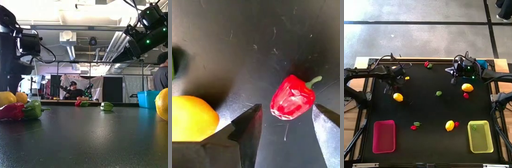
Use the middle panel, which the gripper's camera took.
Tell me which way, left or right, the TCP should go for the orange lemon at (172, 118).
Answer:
Easy: left.
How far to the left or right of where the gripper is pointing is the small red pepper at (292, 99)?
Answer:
0.1 centimeters to the right to line up with the small red pepper at (292, 99).
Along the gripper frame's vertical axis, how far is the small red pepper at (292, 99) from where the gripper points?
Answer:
Offset is 1.2 centimeters up.
